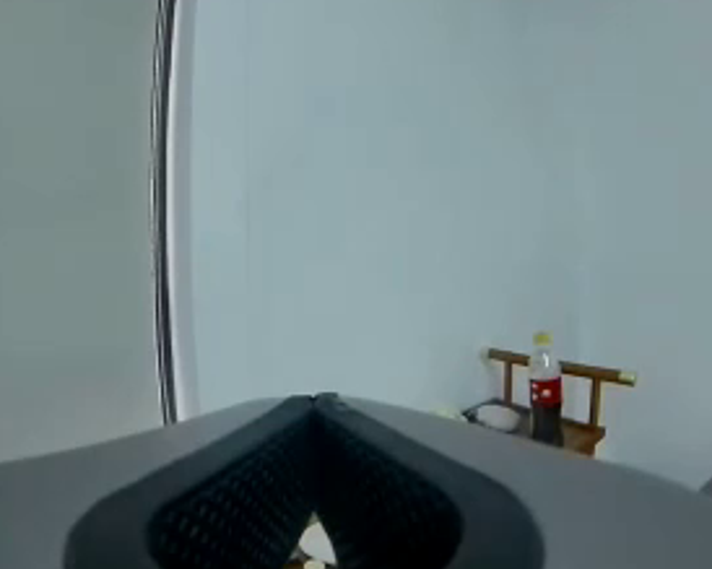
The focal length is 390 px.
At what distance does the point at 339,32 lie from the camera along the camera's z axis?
0.68m

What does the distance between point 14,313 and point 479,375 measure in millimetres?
1042

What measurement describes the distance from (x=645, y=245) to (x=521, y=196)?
1.197 ft

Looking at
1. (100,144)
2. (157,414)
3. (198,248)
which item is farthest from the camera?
(157,414)

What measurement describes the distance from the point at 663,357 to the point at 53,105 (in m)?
1.53

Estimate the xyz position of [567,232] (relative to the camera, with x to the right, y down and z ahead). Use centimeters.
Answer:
(62.2, -13.5, 108.9)

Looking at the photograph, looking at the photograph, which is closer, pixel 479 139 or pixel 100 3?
pixel 100 3

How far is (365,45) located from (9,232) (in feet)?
2.60

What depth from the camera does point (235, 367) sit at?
62.3 centimetres

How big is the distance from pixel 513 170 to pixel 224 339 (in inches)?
34.61

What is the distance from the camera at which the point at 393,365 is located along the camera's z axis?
2.719ft

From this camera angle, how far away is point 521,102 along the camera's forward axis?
1.06 meters

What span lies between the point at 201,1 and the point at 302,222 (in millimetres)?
424

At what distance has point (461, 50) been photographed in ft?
2.94

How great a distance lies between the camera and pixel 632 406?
39.35 inches

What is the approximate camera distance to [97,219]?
2.120 ft

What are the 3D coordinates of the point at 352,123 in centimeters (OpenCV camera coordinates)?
(-0.4, -30.9, 71.5)

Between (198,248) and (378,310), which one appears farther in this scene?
(378,310)

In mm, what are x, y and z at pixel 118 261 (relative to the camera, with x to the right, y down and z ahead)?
(-457, -33, 680)

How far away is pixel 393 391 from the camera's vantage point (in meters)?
0.84

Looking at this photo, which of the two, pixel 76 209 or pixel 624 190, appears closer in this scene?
pixel 76 209

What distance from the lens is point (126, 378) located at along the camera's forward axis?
711mm

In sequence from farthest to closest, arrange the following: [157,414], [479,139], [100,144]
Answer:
[479,139]
[157,414]
[100,144]
